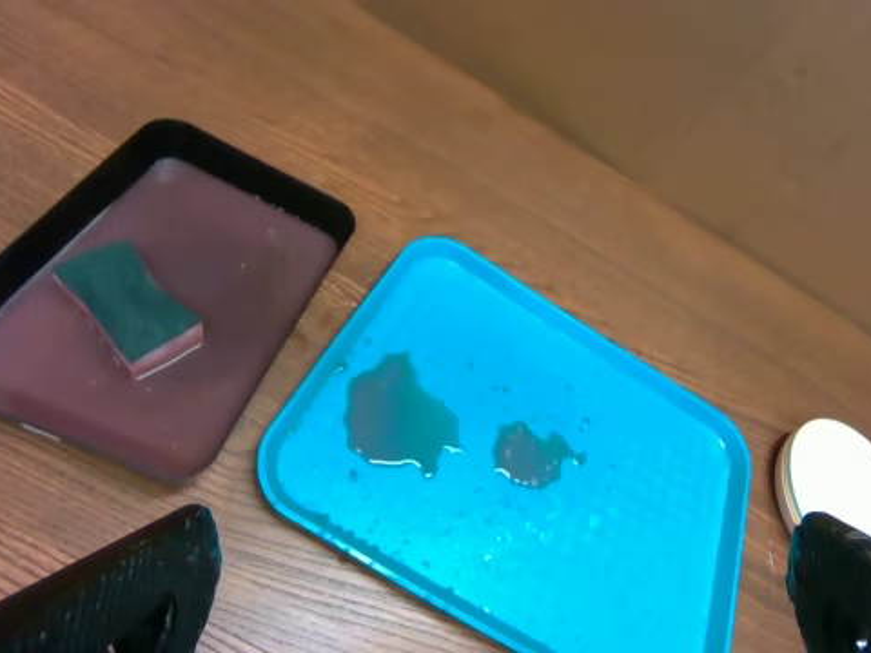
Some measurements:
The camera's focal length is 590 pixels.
- Lateral offset direction of the sponge at <149, 327> relative to the TCP: left or right? Answer in JSON.
- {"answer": "left"}
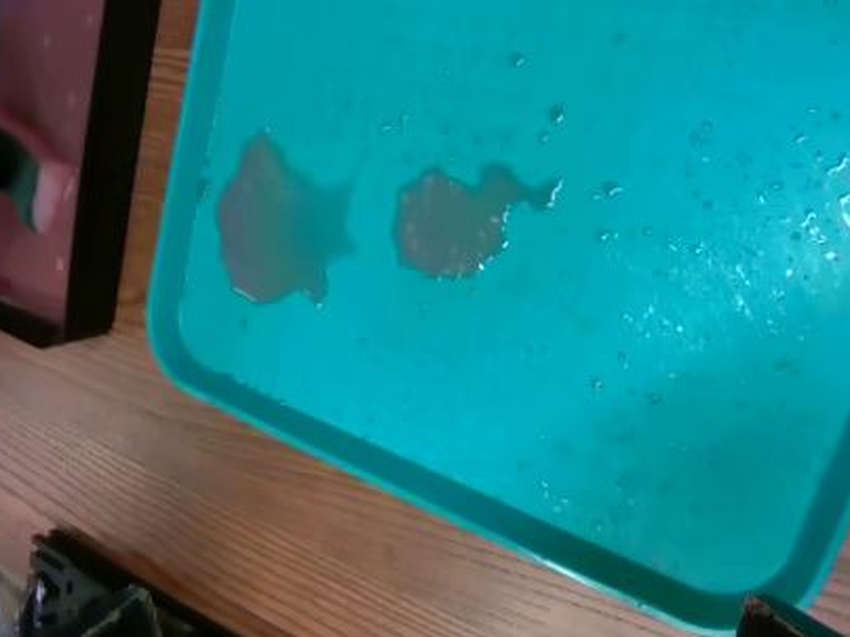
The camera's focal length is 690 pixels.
- Lateral offset direction of the tray at <568, 235> relative to the TCP: left or right? Answer in JSON.
- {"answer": "right"}
